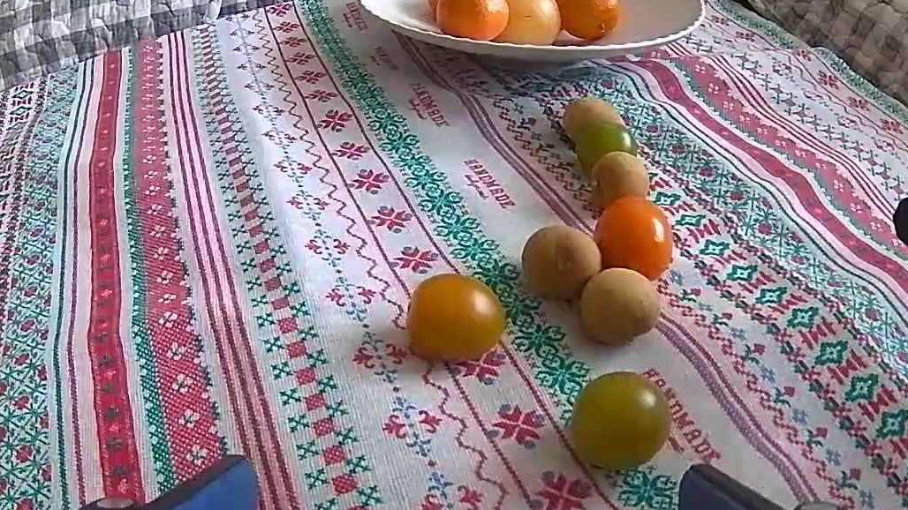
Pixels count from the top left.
Where should a robot be, right or left of the orange tomato located at <632, 230>, to push it away from the side edge of the picture it's nearest?

right

Suppose the image is cut in two down the middle and only the right piece is saved. Is the orange tomato located at <632, 230> in the saved piece?

yes

Of the two upright gridlines in a rule-of-thirds overlay, which one, right or left, is closer to the white plate located at <662, 7>?

right

